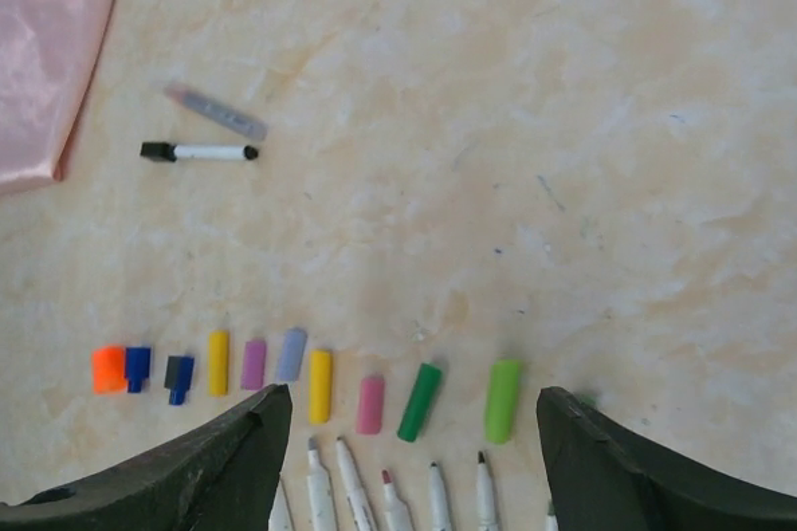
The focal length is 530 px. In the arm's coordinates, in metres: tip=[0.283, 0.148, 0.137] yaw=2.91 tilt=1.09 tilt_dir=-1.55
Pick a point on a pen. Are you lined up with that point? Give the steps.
Pen: pixel (443, 530)
Going straight down, the gripper lands at: (527, 404)
Offset right in the image ≈ -0.043 m
Offset up in the image ≈ -0.062 m
Image right, in the arm's axes = (cos(yaw), sin(yaw)) = (cos(2.91), sin(2.91)) = (-0.973, 0.230)
Image up, in the arm's axes = (-sin(yaw), cos(yaw)) = (-0.230, -0.973)
Move = offset right * image right + offset up * image up = -0.043 * (-0.973, 0.230) + (-0.062) * (-0.230, -0.973) = (0.056, 0.050) m
Goal = tip + move = (0.283, 0.148) + (0.056, 0.050) = (0.339, 0.198) m
Length of the move = sqrt(0.056^2 + 0.050^2) = 0.075 m
Lined up (within 0.02 m)? 0.075 >= 0.02, so no
